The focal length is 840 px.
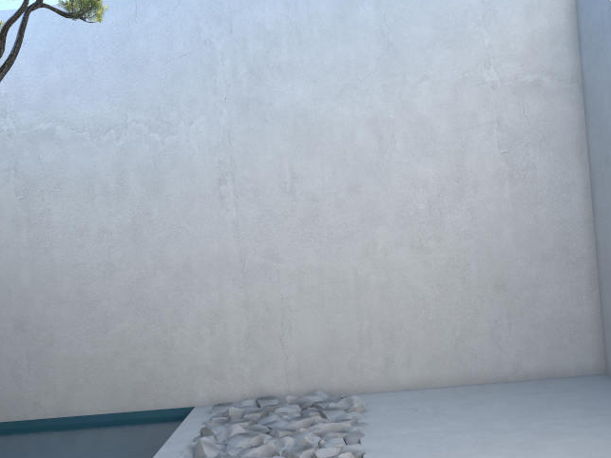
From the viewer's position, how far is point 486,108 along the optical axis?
554 cm

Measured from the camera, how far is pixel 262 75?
5.58 meters

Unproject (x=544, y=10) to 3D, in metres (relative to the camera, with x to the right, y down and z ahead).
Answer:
(1.54, -1.40, 5.55)

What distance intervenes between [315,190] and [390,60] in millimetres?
974

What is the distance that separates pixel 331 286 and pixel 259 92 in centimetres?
136

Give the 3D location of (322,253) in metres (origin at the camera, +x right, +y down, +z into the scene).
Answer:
(0.11, 0.16, 5.55)

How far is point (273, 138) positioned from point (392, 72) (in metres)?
0.89

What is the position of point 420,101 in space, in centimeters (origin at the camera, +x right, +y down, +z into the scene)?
(75, -83, 555)

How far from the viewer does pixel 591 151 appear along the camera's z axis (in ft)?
17.9

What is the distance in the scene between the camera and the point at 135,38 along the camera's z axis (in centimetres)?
561

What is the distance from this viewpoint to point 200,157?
5582mm

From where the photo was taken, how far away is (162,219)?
5.58 meters

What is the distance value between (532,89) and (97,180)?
2915 mm

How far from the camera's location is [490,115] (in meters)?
5.54

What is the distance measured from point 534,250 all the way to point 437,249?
625 mm

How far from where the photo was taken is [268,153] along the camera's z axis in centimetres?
557

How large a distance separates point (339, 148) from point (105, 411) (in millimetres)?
2351

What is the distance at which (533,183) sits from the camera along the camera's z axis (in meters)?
5.53
